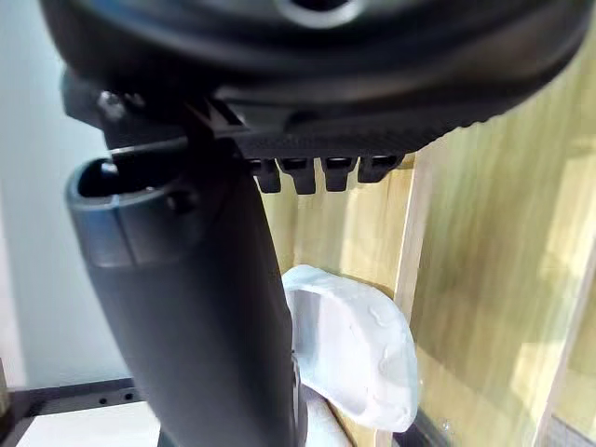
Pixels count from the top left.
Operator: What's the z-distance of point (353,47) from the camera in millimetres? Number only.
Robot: 44
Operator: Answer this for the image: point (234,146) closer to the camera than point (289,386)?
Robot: yes
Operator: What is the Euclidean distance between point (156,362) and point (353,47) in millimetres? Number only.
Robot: 70
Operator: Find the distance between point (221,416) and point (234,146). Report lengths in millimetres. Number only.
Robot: 65
